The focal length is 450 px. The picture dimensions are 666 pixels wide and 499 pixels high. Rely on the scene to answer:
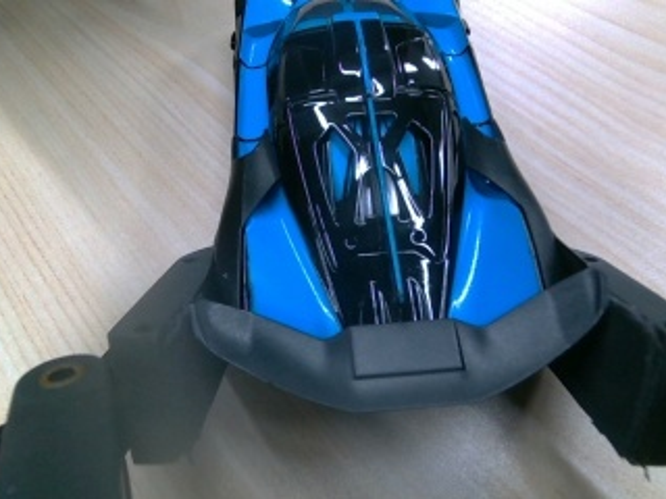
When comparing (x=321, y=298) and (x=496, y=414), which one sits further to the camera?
(x=496, y=414)

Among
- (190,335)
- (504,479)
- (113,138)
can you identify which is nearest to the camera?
(190,335)

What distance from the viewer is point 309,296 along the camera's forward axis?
70 mm

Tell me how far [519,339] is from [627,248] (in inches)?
2.90

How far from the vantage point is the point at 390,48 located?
9.1cm

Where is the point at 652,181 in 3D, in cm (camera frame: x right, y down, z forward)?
(9.0, -1.9, 12.4)

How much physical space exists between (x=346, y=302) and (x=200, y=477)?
52mm

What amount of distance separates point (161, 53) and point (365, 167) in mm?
116

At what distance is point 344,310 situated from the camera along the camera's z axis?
70 millimetres

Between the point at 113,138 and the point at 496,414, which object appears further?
the point at 113,138

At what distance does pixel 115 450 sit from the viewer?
48 mm

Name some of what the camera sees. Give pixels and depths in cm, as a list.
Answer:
- car [375,198]: 7.7 cm

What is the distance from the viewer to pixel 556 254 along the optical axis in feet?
0.241

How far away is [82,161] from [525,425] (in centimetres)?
13.7

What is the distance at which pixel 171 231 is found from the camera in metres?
0.121

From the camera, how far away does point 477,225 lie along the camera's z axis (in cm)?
7.7

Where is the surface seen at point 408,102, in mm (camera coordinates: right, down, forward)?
(14, -28, 85)

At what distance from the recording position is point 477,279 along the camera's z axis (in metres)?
0.071
